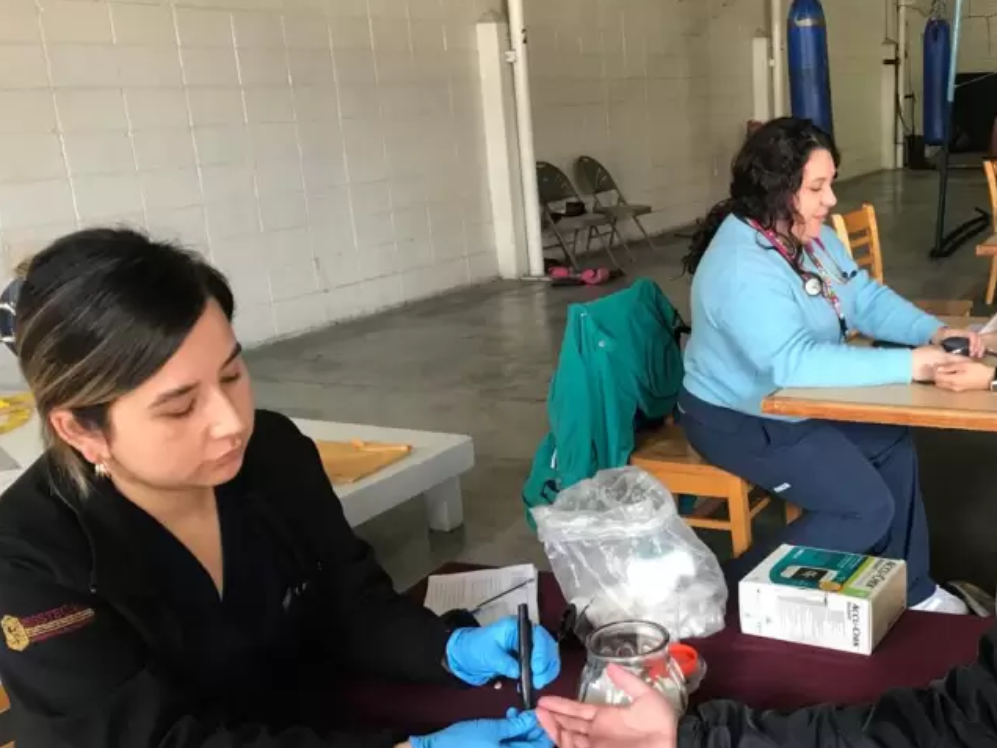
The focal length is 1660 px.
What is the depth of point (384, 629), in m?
1.615
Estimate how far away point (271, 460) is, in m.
1.729
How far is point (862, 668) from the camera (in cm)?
153.9
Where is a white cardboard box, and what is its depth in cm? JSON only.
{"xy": [823, 598], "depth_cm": 156.7}
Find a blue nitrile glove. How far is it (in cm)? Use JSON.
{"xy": [493, 745], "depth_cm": 136.0}
